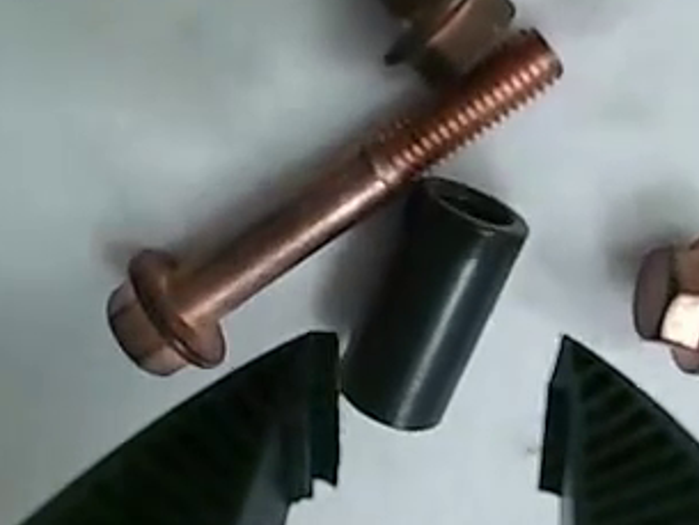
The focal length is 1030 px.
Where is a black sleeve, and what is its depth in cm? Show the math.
Location: (434, 296)
Opposite edges: (374, 420), (479, 191)
Span in the image = √((479 - 374)² + (420 - 191)²) = 252 px
Actual span ≈ 3.6 cm
Depth = focal length × actual span / span in the image = 1030 × 3.6 / 252 = 14.7 cm
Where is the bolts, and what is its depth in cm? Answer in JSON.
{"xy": [312, 214], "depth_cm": 14.4}
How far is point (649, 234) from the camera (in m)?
0.154
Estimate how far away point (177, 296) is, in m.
0.149
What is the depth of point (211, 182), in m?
0.154
